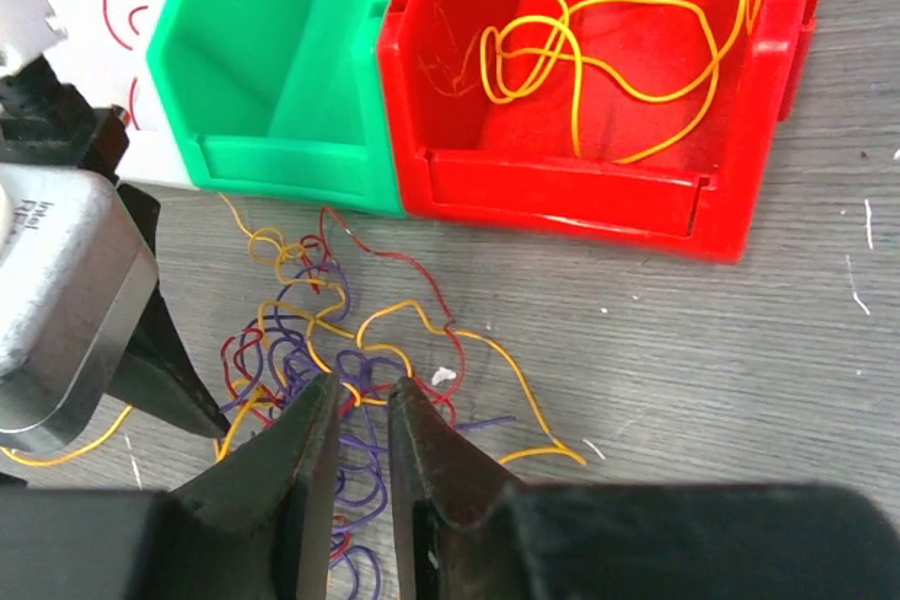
**Question:** Which direction of camera yaw, left or right, would take the green bin at 273,74 farther from the middle of the image?
**Answer:** right

**Question:** Where should a highlight box go to cover the red bin at 761,144, right or left?
**Answer:** right

